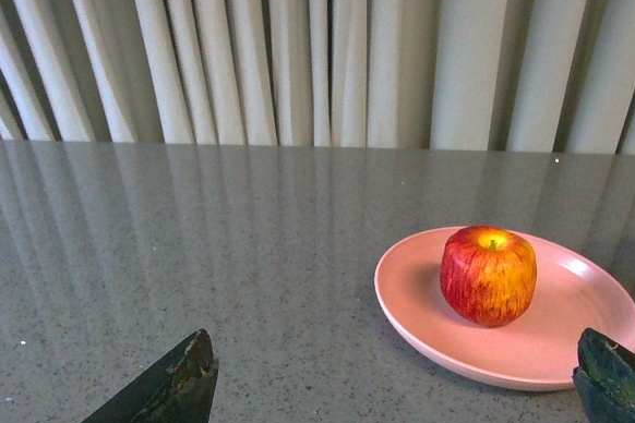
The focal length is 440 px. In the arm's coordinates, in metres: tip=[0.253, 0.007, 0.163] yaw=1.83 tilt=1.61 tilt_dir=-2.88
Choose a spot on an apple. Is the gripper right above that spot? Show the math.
Apple: pixel (488, 276)
Going straight down, the gripper lands: below the image
Error right in the image ≈ 0.089 m
Error up in the image ≈ 0.171 m
Image right, in the arm's axes = (cos(yaw), sin(yaw)) = (cos(1.83), sin(1.83)) = (-0.256, 0.967)
Image up, in the arm's axes = (-sin(yaw), cos(yaw)) = (-0.967, -0.256)
Move = error right × image right + error up × image up = 0.089 × (-0.256, 0.967) + 0.171 × (-0.967, -0.256) = (-0.188, 0.042) m
Target = tip + move = (0.253, 0.007) + (-0.188, 0.042) = (0.065, 0.049) m
Length of the move = √((-0.188)² + 0.042²) = 0.193 m
Lined up (within 0.02 m)? 0.193 ≥ 0.02, so no
